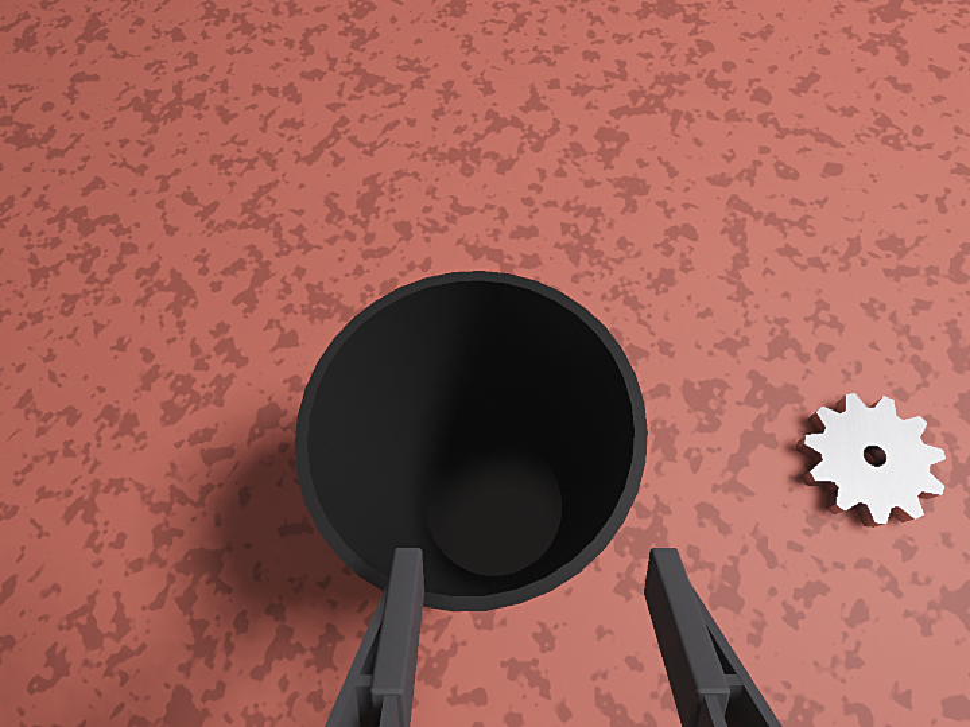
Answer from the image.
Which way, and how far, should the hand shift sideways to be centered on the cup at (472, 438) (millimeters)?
15 millimeters to the left

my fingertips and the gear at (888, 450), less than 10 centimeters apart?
no

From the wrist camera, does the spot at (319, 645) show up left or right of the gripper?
left

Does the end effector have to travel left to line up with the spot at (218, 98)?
yes

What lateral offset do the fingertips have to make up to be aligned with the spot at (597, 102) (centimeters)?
4.7 centimeters to the right

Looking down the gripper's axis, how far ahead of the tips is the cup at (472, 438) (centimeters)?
~11.8 centimeters

